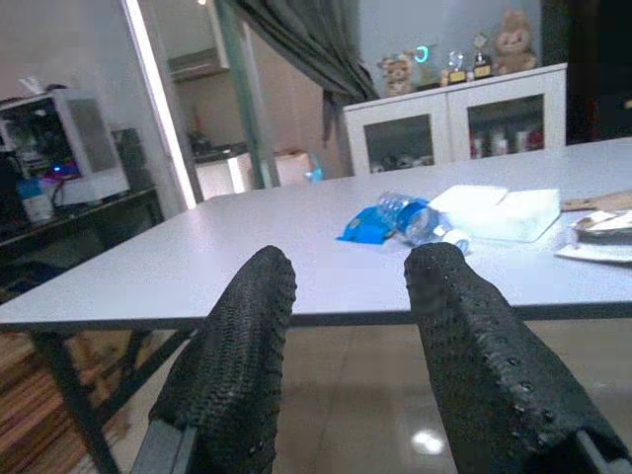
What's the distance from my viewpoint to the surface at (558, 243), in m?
0.436

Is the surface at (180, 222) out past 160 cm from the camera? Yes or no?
No.

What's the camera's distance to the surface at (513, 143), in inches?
53.6

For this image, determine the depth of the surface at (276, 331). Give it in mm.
76

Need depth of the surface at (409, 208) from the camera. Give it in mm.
506

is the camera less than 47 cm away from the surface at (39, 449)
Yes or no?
No.

